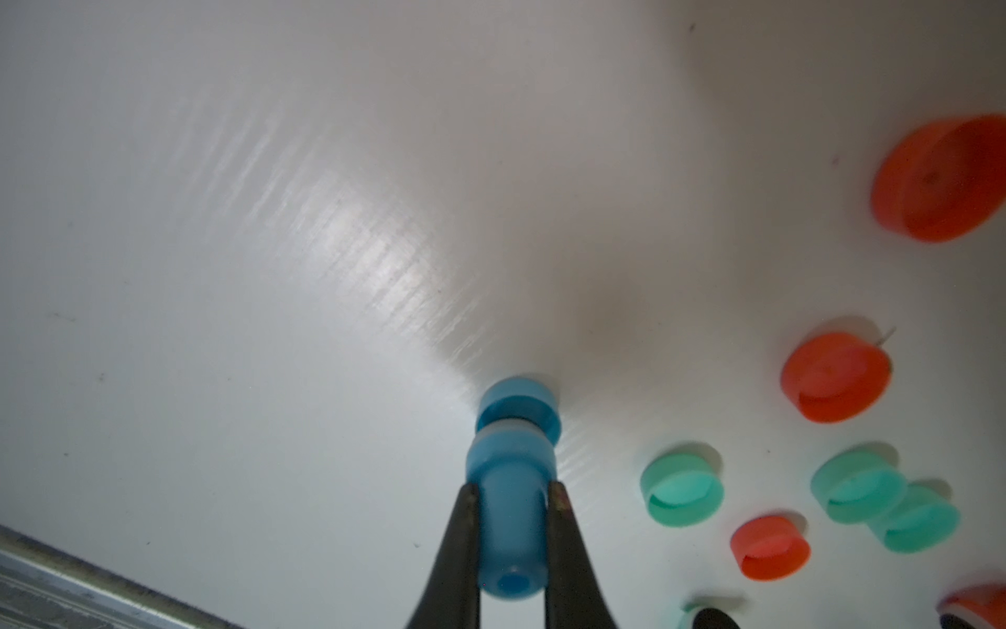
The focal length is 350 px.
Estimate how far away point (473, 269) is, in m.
0.092
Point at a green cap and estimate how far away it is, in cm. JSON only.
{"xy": [679, 483], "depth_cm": 12.5}
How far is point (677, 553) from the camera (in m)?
0.143
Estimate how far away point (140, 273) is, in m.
0.090
